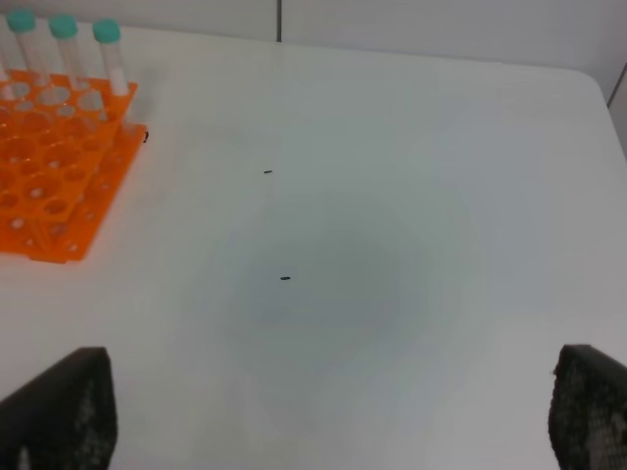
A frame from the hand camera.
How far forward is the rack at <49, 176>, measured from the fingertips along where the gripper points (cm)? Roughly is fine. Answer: 33
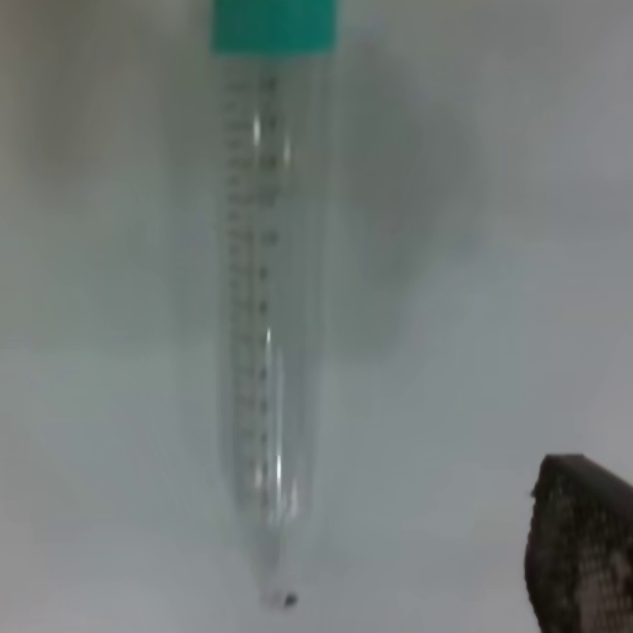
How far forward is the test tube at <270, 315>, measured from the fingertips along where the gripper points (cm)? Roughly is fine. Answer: 6
